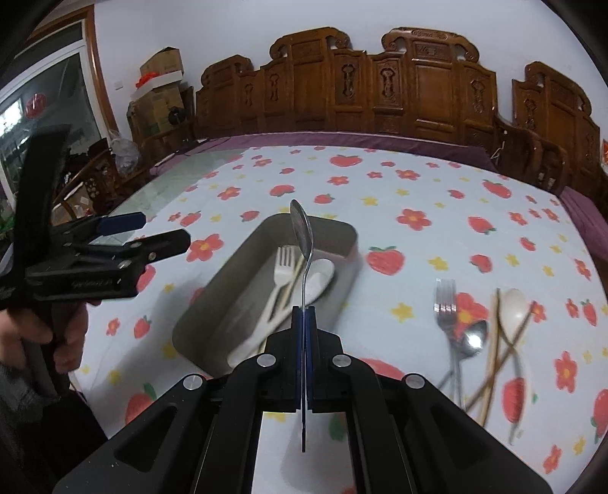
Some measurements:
Input: If you stretched a string from the metal spoon at (302, 232) straight to the spot at (163, 147), how long would it be? Don't guess: give "NOT_FOUND" if it isn't shown.
Output: About 185.5 cm.
Input: What distance separates the grey tray at (213, 304) from the spot at (475, 357)? Don't guess: give "NOT_FOUND" if it isn't shown.
Output: Around 28.2 cm.
Input: I'd like the distance from the camera to the desk at (418, 182). Don't guess: give "NOT_FOUND" if it isn't shown.
Output: The depth is 42.0 cm.
